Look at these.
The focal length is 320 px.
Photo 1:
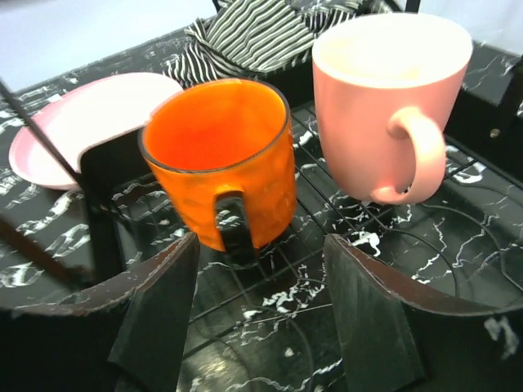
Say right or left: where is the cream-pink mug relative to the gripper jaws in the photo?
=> right
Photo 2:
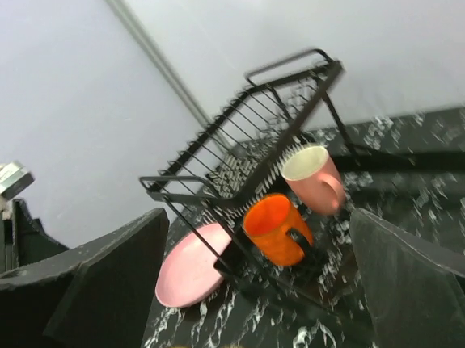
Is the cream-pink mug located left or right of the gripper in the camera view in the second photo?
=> right
